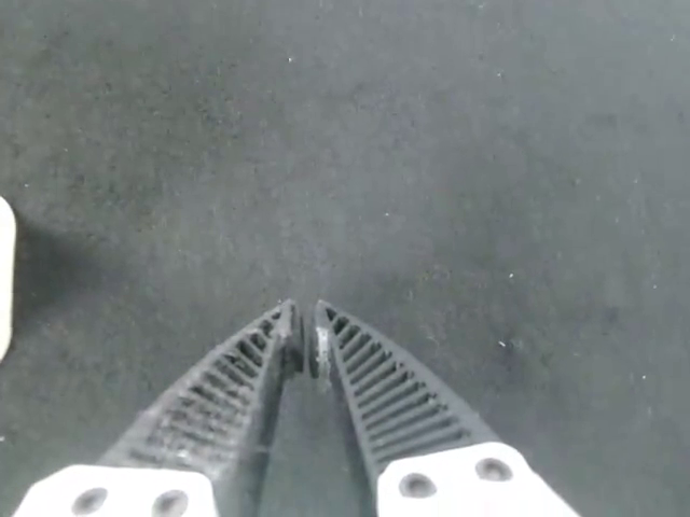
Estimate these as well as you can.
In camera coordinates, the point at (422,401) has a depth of 0.097 metres.
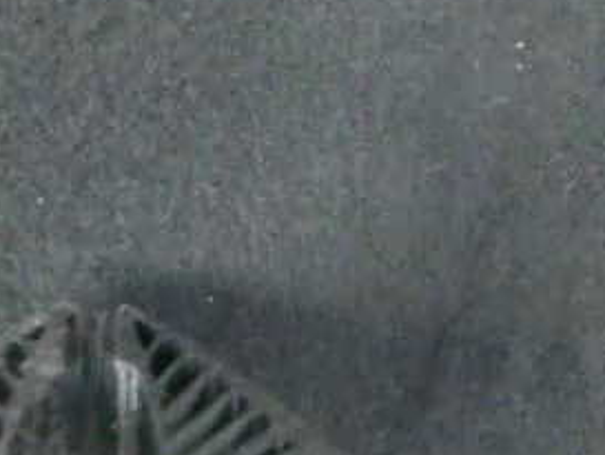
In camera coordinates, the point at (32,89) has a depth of 0.132 metres.
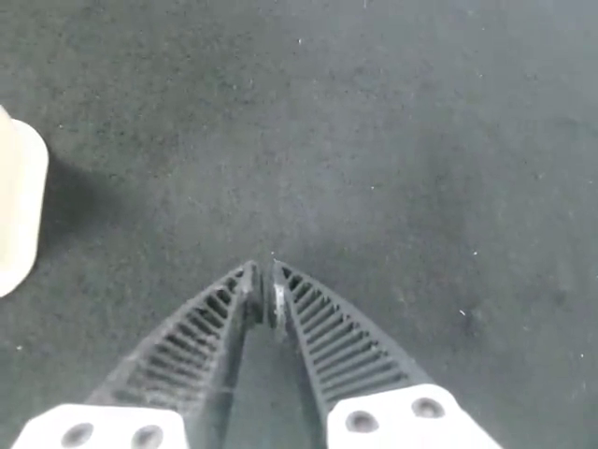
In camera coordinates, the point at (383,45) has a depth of 0.219 metres.
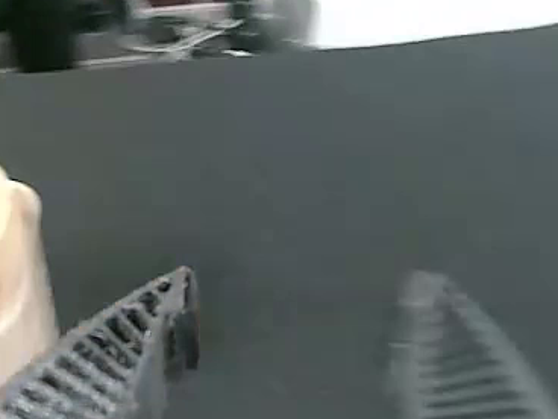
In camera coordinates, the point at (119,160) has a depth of 0.469 metres.
